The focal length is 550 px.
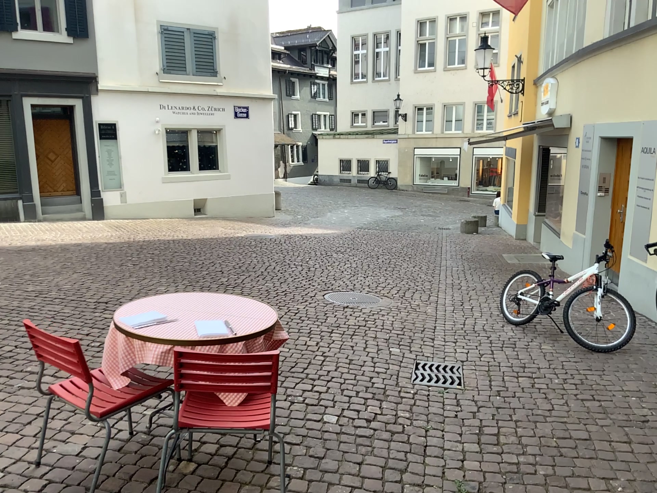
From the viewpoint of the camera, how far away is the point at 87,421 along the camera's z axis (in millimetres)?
3090

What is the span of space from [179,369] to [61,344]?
58 cm

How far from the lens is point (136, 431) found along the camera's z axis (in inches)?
120

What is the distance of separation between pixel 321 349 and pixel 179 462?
2.10 metres

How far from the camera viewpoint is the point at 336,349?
473 centimetres

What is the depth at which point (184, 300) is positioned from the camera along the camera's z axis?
9.75 ft

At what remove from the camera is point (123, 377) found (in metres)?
2.51

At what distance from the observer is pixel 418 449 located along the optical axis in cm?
303

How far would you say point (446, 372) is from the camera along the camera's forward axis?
14.0 feet

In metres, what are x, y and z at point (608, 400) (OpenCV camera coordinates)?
(1.94, 1.05, 3.73)

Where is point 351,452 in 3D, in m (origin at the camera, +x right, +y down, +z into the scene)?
(0.16, 1.11, 2.97)

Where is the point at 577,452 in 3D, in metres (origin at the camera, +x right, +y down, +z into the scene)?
(1.40, 1.13, 3.02)

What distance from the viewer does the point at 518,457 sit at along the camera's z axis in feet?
9.69

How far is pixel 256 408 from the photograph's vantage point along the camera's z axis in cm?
233
